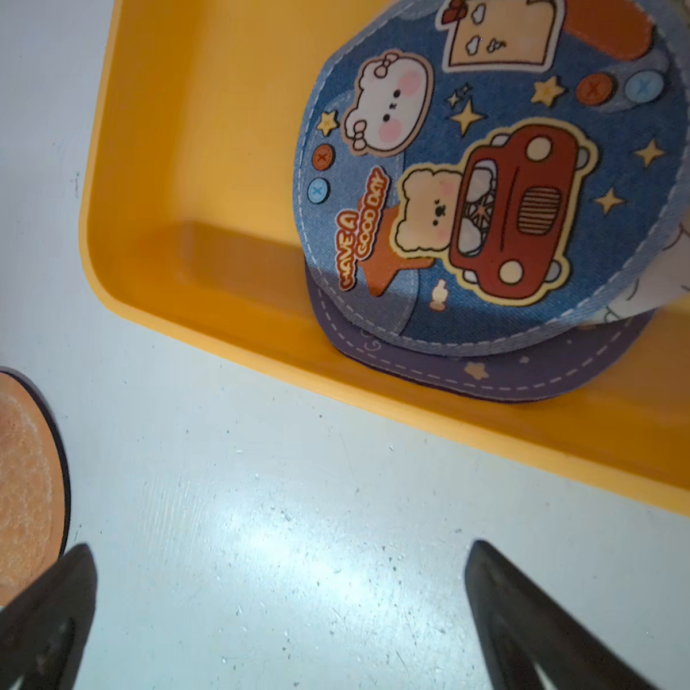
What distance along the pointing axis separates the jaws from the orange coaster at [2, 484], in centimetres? 21.6 cm.
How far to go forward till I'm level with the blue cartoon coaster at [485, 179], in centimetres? 13.6 cm.
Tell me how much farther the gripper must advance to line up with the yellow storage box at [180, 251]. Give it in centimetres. 21.7 cm.
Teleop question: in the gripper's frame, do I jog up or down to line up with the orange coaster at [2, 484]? Down.
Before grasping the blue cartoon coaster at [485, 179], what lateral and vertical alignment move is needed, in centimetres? 9.2 cm right, then 7.1 cm up.
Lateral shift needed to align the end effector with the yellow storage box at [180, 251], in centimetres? 8.2 cm left.
